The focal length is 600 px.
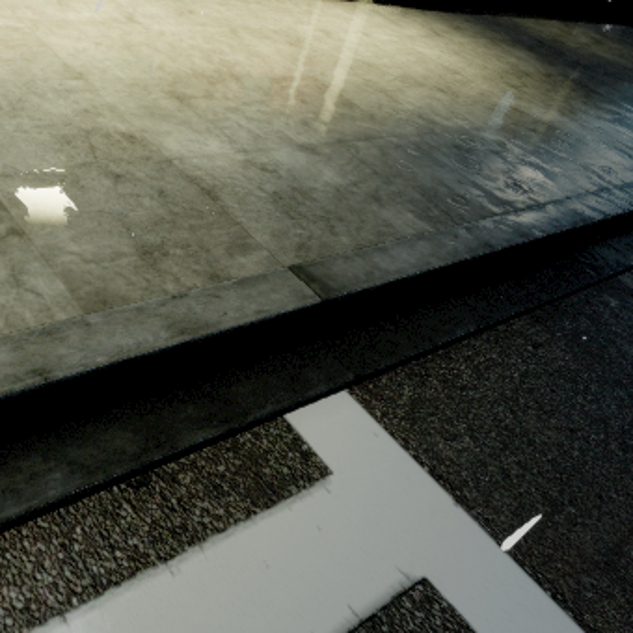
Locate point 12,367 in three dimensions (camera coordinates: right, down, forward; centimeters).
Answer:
(-122, 20, 221)

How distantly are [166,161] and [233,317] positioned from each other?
1623mm

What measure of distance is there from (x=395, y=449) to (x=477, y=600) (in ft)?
2.60

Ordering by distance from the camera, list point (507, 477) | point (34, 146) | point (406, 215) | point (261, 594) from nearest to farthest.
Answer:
point (261, 594), point (507, 477), point (34, 146), point (406, 215)

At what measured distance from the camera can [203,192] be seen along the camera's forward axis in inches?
153

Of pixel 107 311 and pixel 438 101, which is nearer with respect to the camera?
pixel 107 311

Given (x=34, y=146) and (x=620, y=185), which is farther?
(x=620, y=185)

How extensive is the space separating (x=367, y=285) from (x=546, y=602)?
184cm

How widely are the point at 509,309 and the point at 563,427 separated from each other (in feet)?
3.24

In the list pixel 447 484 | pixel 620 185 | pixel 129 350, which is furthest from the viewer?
pixel 620 185

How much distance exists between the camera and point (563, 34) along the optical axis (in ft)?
41.2

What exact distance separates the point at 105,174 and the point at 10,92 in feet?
3.83

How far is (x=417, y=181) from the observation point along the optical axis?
5103mm

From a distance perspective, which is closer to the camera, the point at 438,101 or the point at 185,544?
the point at 185,544

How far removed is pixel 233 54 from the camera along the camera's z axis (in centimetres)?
617

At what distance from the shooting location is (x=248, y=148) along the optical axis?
461cm

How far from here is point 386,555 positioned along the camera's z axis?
8.25ft

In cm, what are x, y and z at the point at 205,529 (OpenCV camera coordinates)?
(-45, 87, 229)

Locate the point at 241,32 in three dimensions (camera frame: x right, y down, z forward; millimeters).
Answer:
(-885, -2981, 6823)

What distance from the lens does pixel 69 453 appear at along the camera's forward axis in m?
2.25

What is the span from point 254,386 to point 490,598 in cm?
140

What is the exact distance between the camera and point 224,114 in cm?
496

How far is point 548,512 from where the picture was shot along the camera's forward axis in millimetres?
3067
